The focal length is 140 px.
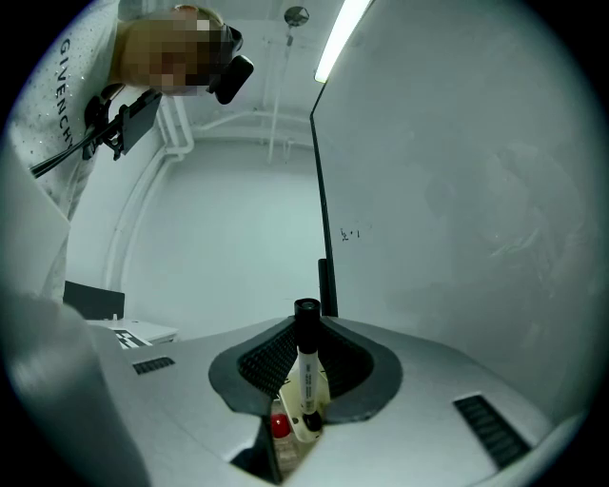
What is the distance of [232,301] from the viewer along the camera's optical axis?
4.345ft

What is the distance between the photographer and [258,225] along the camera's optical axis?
1640 mm

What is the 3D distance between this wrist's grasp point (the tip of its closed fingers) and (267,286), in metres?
1.467

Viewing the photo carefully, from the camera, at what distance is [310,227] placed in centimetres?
179.2

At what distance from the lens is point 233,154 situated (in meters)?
1.871

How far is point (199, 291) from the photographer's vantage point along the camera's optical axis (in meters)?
1.264

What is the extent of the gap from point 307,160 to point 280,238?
142.4 cm

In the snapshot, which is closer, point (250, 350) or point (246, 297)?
point (250, 350)

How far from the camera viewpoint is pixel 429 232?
0.343ft

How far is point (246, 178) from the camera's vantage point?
5.903 ft

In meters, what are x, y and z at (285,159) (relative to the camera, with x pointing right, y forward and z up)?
(-0.306, 2.047, 1.311)

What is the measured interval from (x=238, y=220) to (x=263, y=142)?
4.796 ft

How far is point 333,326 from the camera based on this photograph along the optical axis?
88mm

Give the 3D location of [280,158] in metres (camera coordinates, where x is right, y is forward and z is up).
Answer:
(-0.397, 2.047, 1.333)

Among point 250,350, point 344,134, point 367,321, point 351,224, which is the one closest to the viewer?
point 250,350

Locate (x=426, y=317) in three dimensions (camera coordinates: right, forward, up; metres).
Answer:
(0.107, 0.097, -0.065)

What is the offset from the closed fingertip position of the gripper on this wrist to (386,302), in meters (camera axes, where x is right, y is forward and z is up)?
(0.097, 0.035, -0.013)

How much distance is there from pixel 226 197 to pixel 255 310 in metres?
1.394

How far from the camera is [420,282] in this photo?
0.109 meters

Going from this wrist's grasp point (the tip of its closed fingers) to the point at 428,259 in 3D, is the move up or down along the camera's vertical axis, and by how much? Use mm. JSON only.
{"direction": "up", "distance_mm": 39}

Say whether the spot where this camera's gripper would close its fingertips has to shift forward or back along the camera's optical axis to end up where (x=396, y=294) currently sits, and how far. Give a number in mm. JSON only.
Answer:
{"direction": "forward", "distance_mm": 25}

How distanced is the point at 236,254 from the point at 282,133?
5.769 feet

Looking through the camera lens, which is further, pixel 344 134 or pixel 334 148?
pixel 334 148

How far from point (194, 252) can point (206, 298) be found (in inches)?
20.45

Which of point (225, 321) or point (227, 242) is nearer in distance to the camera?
point (225, 321)

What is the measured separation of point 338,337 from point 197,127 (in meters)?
2.593

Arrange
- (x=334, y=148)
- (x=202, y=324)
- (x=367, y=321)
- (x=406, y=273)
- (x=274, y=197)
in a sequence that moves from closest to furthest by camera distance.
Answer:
1. (x=406, y=273)
2. (x=367, y=321)
3. (x=334, y=148)
4. (x=202, y=324)
5. (x=274, y=197)
